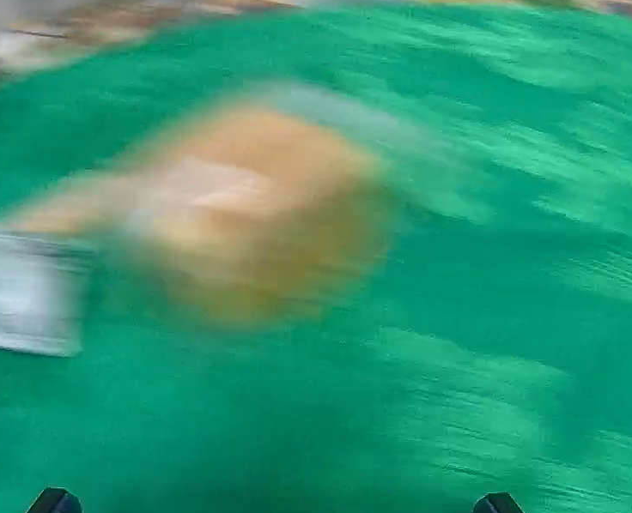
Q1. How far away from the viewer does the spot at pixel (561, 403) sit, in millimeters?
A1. Somewhere near 144mm.

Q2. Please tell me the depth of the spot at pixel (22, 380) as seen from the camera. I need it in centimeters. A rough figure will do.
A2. The depth is 18cm.

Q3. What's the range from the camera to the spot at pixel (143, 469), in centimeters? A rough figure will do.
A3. Maybe 14cm.

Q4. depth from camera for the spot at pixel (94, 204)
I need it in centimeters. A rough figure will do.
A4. Around 25cm.

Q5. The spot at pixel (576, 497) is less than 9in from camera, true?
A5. yes

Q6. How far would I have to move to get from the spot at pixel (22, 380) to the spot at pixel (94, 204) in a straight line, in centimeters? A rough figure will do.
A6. Close to 10cm.

